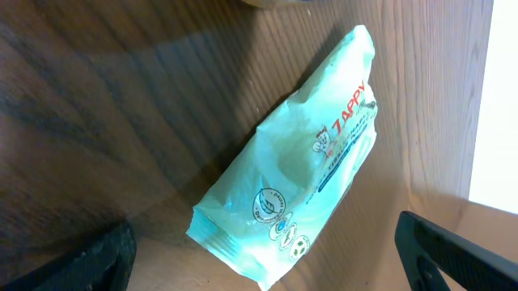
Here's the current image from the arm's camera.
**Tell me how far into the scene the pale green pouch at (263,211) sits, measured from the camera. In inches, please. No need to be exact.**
4

